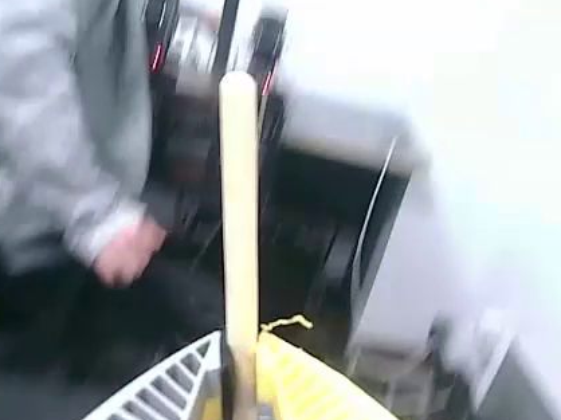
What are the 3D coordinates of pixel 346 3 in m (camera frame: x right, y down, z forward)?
(0.179, -0.557, 1.680)

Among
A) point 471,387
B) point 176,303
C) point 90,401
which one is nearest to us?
point 90,401

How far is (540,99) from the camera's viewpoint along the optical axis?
1394mm

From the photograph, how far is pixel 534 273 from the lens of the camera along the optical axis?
4.173 feet

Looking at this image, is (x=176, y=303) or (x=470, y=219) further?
(x=470, y=219)

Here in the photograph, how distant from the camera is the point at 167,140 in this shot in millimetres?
1254

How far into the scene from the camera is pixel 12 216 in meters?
0.77

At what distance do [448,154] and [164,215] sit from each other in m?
0.76

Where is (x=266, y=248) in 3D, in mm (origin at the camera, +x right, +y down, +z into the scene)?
(-37, 102, 1583)

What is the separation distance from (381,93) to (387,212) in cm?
37.3

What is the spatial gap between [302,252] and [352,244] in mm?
131

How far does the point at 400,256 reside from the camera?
63.93 inches

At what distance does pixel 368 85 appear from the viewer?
5.612 ft

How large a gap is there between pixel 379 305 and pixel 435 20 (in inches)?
29.92

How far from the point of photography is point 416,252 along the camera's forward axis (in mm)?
1609

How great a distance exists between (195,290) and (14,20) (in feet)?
1.60

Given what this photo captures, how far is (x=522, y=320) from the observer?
1.28m

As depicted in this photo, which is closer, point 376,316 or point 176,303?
point 176,303

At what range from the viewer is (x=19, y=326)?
2.764 feet

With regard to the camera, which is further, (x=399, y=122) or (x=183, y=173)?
(x=399, y=122)

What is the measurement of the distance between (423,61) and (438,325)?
0.70 meters

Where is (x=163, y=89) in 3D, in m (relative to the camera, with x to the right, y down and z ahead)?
(-0.234, -0.240, 1.222)

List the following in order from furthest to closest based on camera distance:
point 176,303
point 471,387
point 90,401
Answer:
point 471,387, point 176,303, point 90,401
